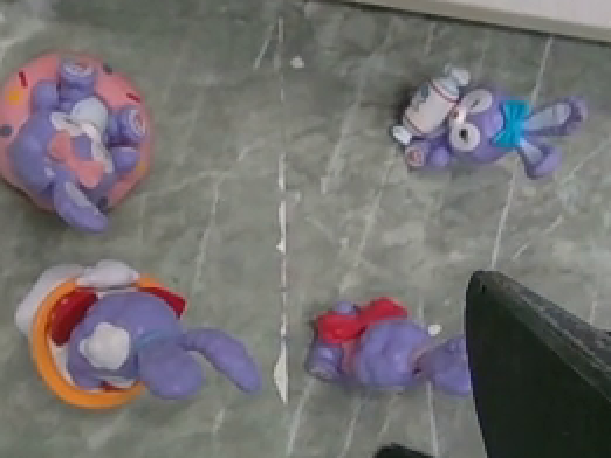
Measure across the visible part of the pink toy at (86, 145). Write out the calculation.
True size ≈ 6.0 cm
Edges: (5, 86), (136, 181)
Size in the image = √((136 - 5)² + (181 - 86)²) = 162 px
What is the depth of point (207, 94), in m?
0.395
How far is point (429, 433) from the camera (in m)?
0.428
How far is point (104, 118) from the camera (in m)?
0.341
